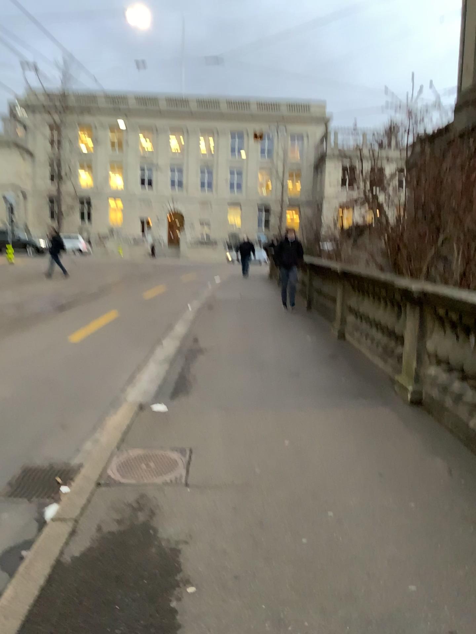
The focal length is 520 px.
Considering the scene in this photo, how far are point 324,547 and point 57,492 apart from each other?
169 cm

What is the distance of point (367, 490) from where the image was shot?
123 inches

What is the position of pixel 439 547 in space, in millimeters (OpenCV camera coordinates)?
(984, 1159, 2559)

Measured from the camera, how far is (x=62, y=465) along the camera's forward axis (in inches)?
146

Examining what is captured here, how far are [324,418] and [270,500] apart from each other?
1.51 metres

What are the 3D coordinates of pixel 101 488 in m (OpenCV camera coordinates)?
(-0.81, 1.07, 3.14)

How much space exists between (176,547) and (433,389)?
286 cm

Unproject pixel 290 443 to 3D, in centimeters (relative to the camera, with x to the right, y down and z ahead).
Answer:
(39, 98, 385)

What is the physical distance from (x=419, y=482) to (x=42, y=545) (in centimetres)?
218

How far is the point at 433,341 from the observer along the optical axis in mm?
4602

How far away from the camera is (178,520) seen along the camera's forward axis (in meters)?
2.78

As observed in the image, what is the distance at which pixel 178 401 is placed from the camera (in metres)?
4.83

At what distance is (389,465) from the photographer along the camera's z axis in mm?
3469

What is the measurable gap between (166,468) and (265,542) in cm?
101

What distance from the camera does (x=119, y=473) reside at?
10.9 feet

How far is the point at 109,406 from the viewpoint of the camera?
16.3ft

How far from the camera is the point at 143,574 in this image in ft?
7.60
